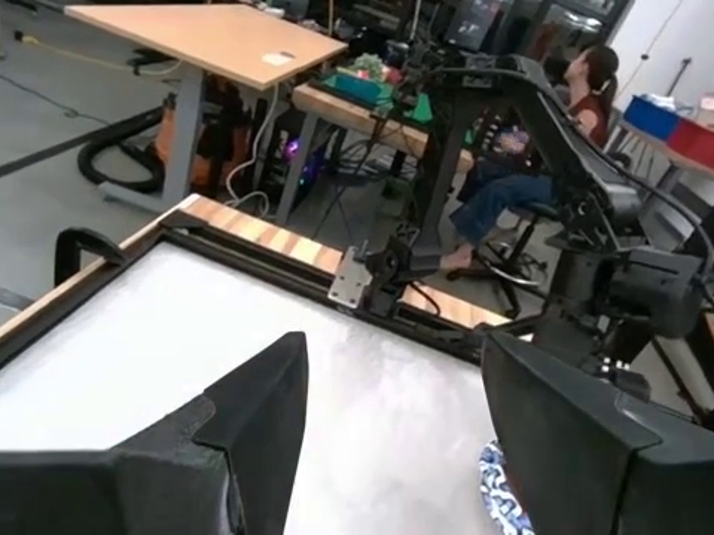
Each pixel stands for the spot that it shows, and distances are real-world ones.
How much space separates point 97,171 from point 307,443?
2523 mm

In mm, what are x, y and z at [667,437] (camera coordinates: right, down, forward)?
(39, 22, 61)

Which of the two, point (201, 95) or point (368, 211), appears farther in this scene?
point (368, 211)

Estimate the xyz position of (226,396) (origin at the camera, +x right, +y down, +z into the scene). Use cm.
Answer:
(-2.0, 2.0, 7.3)

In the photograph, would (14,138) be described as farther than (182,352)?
Yes

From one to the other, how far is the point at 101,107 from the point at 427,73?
3.416m

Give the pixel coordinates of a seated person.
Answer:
[595, 109]

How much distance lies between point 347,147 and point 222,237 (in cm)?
253.1

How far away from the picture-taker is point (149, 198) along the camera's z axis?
2444mm

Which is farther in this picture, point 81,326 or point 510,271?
point 510,271

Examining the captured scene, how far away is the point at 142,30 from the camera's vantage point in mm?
1796

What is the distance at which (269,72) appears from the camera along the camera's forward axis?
6.376 feet

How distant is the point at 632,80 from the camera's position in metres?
4.605

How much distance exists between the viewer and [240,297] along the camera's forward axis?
73.0 cm

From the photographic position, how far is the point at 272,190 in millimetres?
2867

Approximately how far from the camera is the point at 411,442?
2.007 feet

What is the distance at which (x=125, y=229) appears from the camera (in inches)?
88.41

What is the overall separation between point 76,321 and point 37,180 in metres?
2.197
